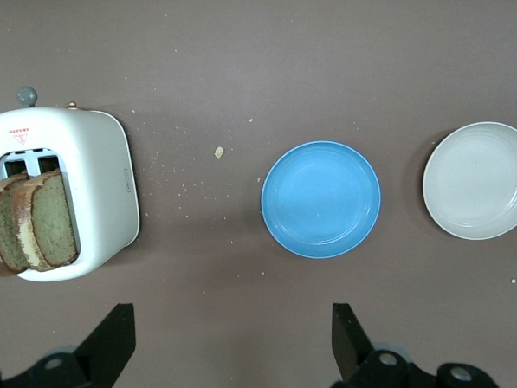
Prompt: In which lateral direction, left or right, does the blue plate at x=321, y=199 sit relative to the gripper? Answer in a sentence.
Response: To grasp the blue plate at x=321, y=199, the jaws have to slide right.

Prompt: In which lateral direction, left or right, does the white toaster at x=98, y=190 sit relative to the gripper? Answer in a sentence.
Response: To grasp the white toaster at x=98, y=190, the jaws have to slide left.

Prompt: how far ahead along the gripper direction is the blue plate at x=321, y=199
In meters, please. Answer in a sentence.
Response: Along the tool axis, the blue plate at x=321, y=199 sits beyond the tool tip by 0.410 m.

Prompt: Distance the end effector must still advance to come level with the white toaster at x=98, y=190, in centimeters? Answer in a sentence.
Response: Ignoring sideways offset, the white toaster at x=98, y=190 is ahead of the fingertips along the gripper's pointing direction by 27.5 cm.

